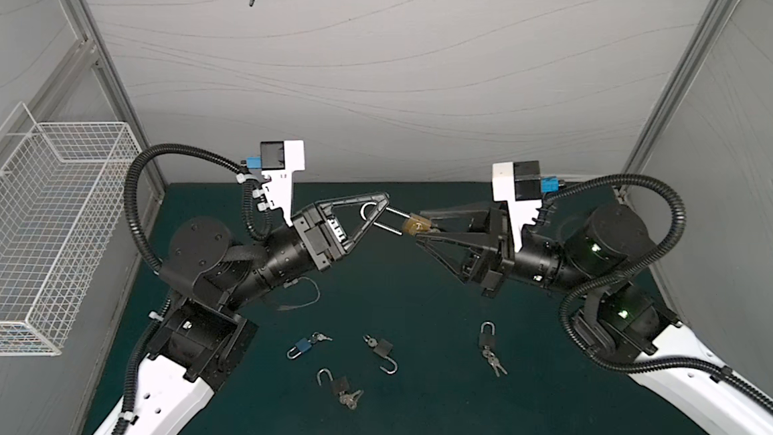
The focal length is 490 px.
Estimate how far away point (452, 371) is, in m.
0.925
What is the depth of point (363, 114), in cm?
110.5
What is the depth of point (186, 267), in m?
0.436
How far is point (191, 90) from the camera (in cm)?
105.6
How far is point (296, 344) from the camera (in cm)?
95.1
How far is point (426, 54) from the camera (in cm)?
100.4
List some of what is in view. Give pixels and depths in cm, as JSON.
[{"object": "black padlock open shackle", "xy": [383, 347], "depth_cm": 95.1}, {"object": "white wire basket", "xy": [13, 254], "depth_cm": 70.4}, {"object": "black padlock with keys", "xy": [341, 385], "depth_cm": 90.3}]
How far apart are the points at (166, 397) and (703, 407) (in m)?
0.501
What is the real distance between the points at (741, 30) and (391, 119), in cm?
68.7
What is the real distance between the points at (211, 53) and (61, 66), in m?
0.267
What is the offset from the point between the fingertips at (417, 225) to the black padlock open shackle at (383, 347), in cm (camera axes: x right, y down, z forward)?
-3.2, 23.4, 39.6
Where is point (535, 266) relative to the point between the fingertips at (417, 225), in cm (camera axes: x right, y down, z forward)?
12.5, 4.5, -2.6
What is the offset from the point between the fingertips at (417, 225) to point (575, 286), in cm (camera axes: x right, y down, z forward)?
16.8, 6.6, -2.4
